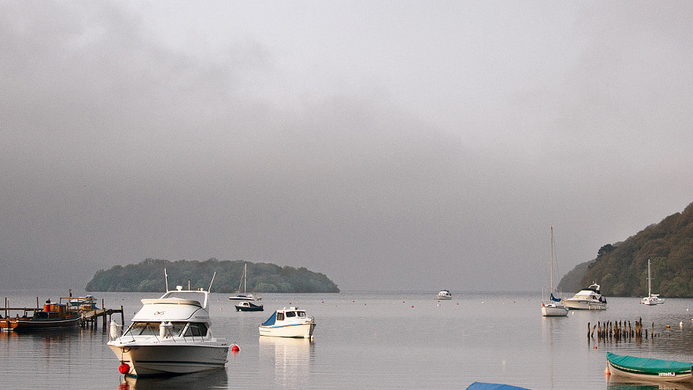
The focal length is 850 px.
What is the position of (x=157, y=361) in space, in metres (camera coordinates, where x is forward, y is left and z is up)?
(44.35, 9.83, -8.63)

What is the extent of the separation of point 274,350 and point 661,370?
32842mm

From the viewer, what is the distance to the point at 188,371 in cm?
4599

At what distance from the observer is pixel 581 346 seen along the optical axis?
73.6m

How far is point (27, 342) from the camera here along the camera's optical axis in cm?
7691

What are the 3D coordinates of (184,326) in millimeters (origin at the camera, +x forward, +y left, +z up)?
(46293, 8769, -7102)

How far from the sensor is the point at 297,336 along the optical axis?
79604 mm

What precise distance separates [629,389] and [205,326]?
23059 millimetres

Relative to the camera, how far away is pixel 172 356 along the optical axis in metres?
44.7

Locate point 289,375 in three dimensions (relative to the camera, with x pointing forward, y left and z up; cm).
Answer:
(4898, 329, -1036)

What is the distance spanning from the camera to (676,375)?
43.5m

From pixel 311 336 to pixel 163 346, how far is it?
1417 inches

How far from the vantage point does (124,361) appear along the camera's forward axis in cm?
4374

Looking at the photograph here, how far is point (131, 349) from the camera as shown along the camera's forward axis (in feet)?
141

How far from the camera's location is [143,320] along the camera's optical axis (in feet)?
148
